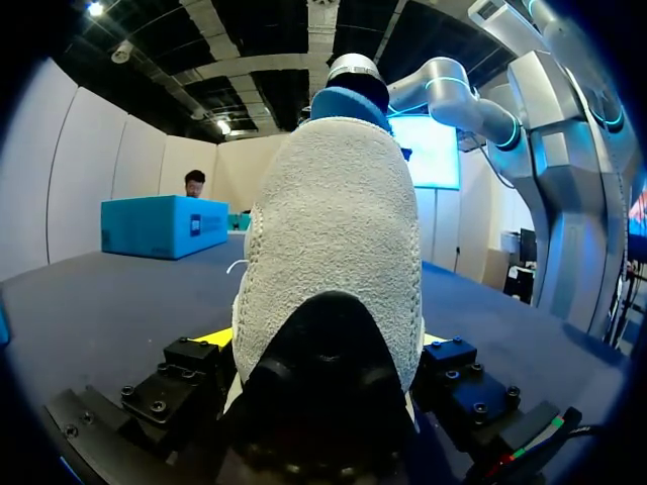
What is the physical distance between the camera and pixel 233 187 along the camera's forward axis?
2.492 meters

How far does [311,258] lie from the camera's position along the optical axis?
6.2 centimetres

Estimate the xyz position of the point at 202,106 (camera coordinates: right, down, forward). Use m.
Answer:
(-2.618, -3.103, 3.399)

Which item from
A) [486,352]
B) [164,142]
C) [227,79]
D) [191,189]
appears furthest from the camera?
[227,79]

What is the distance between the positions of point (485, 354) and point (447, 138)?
179.6cm

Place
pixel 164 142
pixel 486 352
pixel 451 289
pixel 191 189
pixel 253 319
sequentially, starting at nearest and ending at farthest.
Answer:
pixel 253 319, pixel 486 352, pixel 451 289, pixel 191 189, pixel 164 142

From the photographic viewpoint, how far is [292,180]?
0.070 metres

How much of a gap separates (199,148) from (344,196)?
308.3cm

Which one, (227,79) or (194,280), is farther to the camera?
(227,79)

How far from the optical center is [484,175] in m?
2.259

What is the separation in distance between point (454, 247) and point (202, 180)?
2819mm

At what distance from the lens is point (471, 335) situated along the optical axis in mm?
164

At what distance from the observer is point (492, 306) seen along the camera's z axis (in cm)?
23.1

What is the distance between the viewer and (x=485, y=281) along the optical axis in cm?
237.3

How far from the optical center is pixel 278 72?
279.7cm

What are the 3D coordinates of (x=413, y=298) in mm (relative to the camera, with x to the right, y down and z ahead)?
(30, 16, 63)

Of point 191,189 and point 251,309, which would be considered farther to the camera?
point 191,189

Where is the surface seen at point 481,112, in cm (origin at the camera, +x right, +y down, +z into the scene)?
(39.6, -33.4, 33.6)

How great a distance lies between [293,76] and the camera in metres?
2.974

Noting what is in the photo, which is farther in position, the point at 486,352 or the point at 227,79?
the point at 227,79

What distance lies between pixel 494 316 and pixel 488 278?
3.013 m

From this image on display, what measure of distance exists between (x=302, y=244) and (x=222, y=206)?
71.3 centimetres

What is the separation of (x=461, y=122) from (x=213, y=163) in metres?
2.957
